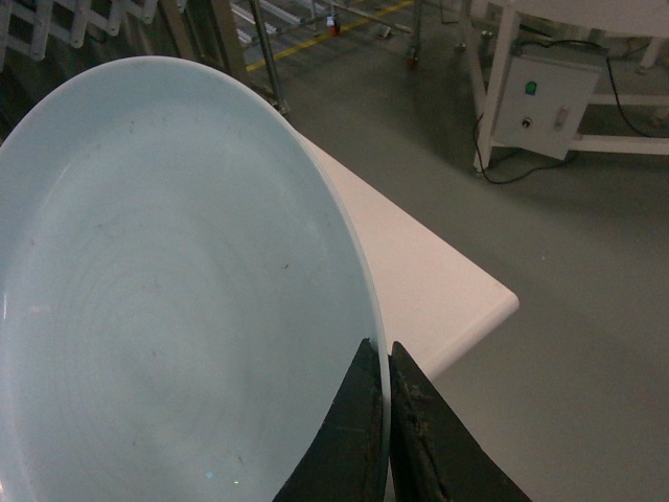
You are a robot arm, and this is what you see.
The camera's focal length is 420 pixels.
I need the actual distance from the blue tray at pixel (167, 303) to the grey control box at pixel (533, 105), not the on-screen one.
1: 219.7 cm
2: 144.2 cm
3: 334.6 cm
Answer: 2: 144.2 cm
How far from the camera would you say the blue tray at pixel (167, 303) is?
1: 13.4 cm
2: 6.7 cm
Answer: 1: 13.4 cm
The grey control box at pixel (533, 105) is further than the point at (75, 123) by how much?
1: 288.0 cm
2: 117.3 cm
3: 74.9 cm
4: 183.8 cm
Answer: 2: 117.3 cm
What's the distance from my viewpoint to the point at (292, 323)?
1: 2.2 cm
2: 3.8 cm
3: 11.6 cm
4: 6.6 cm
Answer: 3: 11.6 cm
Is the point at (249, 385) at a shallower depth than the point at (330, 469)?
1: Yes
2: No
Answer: 2: No
